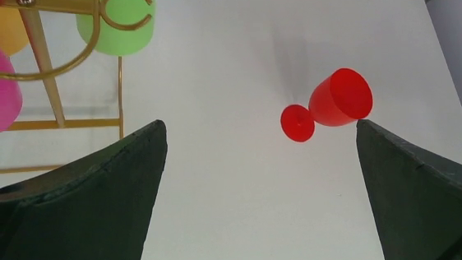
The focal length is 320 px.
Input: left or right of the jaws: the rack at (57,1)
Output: Confirmed: left.
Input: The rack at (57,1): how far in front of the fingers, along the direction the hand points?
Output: About 87 mm.
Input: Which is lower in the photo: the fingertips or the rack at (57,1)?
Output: In the photo, the fingertips appear lower than the rack at (57,1).
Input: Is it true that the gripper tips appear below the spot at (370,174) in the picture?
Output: No.
